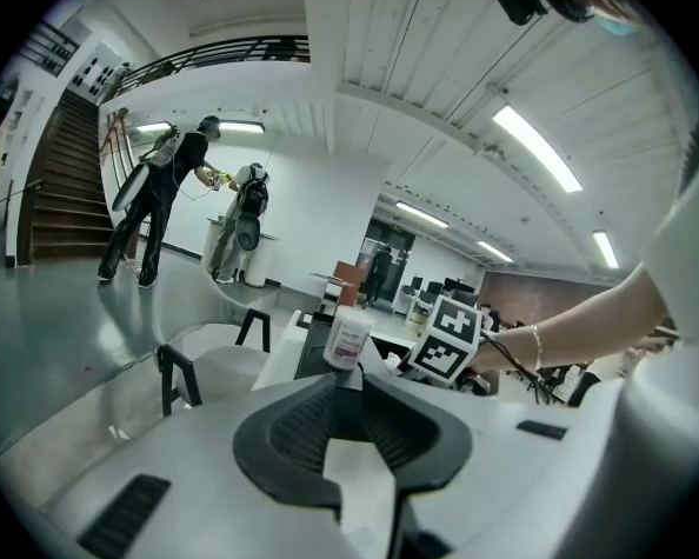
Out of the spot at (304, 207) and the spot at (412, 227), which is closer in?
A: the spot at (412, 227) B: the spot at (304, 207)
B: the spot at (304, 207)
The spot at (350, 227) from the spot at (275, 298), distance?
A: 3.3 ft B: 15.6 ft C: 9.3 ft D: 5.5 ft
D: 5.5 ft
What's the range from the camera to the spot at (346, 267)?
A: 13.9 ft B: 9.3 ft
B: 9.3 ft
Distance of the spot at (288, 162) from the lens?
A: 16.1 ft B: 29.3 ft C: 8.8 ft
C: 8.8 ft
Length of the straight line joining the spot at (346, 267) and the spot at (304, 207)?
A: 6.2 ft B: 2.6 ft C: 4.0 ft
C: 4.0 ft
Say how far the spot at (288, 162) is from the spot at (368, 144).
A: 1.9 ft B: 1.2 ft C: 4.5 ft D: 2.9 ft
C: 4.5 ft
